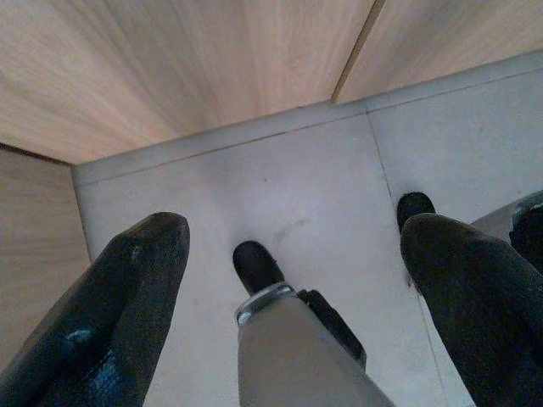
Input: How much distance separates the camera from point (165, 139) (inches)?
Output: Roughly 23.6 inches.
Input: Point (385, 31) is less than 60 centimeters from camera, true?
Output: Yep
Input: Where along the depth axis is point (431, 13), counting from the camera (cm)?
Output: I'd estimate 37.9 centimeters.
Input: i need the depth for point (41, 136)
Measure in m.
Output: About 0.449 meters from the camera.
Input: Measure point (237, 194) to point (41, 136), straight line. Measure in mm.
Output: Roughly 314 millimeters.
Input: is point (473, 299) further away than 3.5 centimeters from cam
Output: Yep
